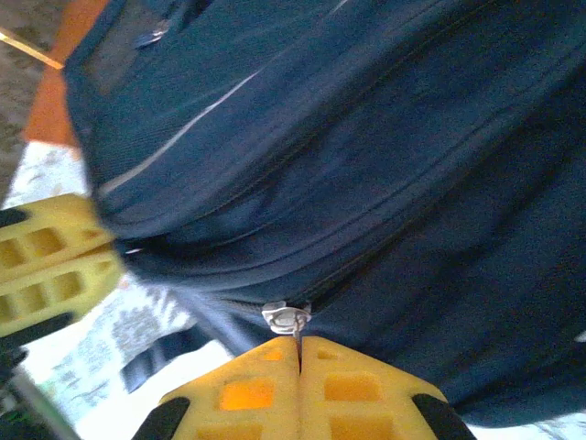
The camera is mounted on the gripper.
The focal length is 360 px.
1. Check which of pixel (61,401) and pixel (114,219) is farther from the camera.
Pixel (61,401) is further away.
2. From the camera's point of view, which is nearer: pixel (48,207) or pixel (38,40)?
The closer one is pixel (48,207).
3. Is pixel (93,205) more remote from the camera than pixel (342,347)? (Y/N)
Y
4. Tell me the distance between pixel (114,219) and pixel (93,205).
~1.4 centimetres
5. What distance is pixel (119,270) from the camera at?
Looks like 15.1 centimetres.
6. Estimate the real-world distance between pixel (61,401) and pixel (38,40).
They're about 53.8 centimetres apart.
